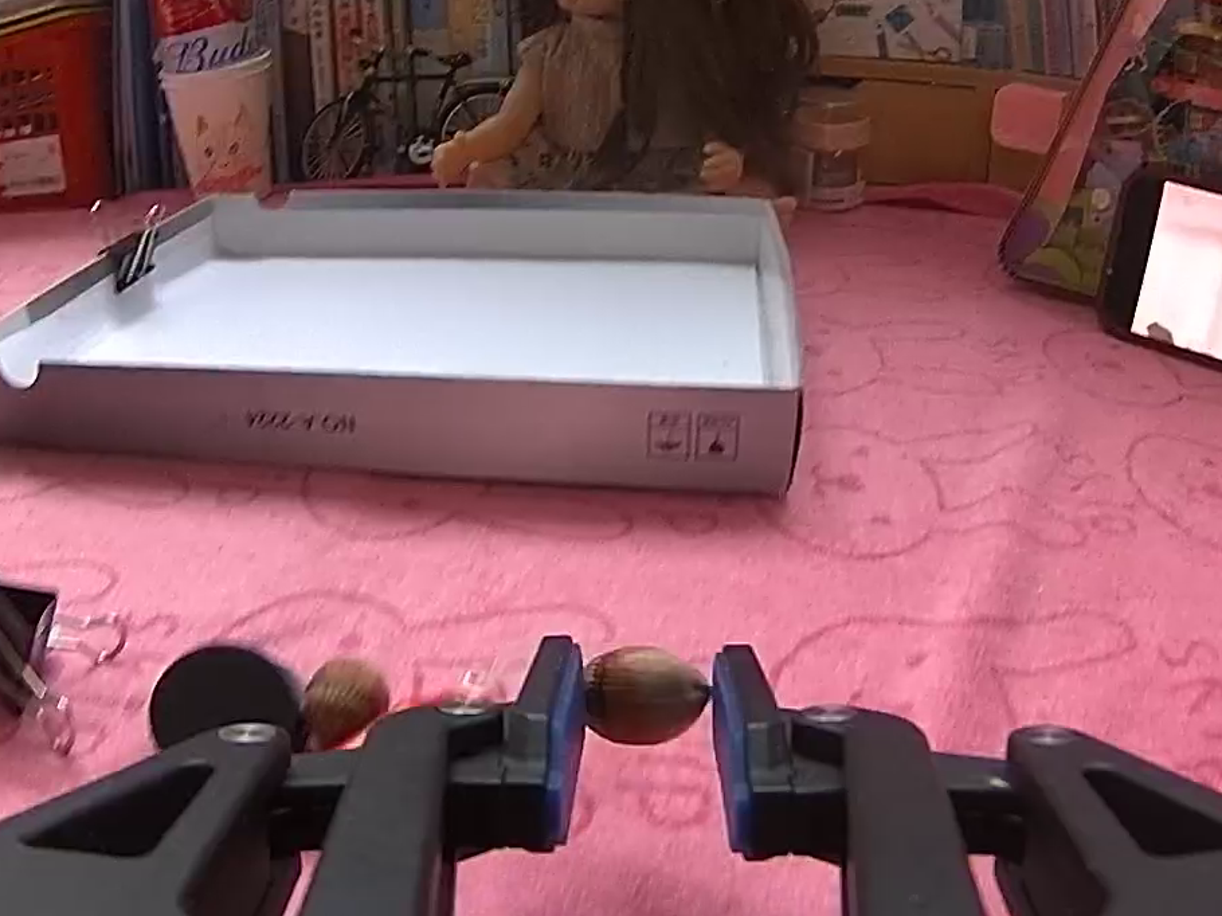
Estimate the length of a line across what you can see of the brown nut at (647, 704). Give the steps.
Physical size ~ 1.5 cm
Edges: (647, 646), (647, 746)
Size in pixels = 746 - 646 = 100 px
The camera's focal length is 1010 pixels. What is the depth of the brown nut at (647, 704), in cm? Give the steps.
Distance = focal length * physical size / size in pixels = 1010 * 1.5 / 100 = 15.2 cm
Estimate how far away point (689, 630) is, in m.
0.243
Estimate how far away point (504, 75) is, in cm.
66.2
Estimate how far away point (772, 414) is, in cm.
28.5
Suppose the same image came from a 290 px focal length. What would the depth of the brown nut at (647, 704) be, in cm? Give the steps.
Distance = focal length * physical size / size in pixels = 290 * 1.5 / 100 = 4.3 cm
